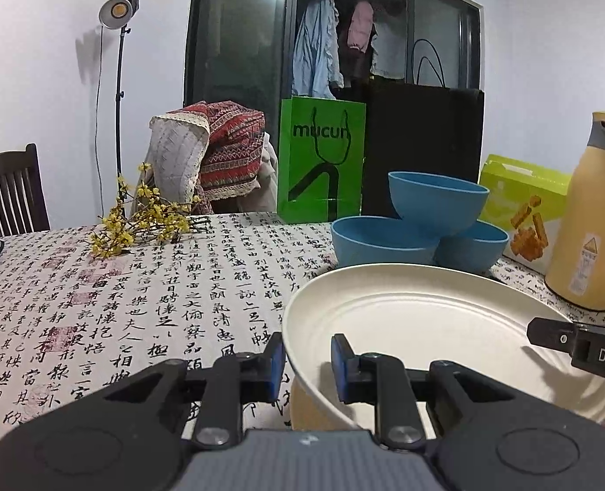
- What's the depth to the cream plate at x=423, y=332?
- 0.204 m
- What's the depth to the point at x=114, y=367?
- 0.258 m
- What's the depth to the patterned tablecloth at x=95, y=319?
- 0.329 m
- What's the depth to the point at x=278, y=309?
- 0.381 m
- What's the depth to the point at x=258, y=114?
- 1.320 m
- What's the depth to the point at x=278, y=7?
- 1.834 m
